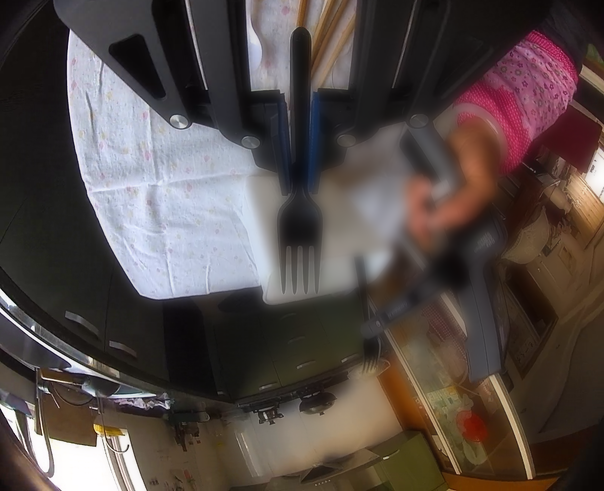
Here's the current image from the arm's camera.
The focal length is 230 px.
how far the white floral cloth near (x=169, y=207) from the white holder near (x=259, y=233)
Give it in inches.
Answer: roughly 6.1 inches
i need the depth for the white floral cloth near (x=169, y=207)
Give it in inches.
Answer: roughly 10.9 inches
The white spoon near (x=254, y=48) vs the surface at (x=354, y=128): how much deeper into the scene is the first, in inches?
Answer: roughly 4.1 inches
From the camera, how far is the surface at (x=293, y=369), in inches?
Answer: roughly 61.2 inches
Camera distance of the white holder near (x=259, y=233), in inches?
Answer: roughly 8.8 inches
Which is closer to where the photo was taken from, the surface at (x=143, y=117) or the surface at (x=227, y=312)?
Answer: the surface at (x=143, y=117)
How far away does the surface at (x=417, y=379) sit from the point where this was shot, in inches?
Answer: roughly 53.0 inches
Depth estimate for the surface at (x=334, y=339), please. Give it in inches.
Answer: roughly 67.7 inches
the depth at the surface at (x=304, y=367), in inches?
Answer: roughly 61.7 inches
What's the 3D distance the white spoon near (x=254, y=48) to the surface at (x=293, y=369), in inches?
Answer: roughly 70.8 inches
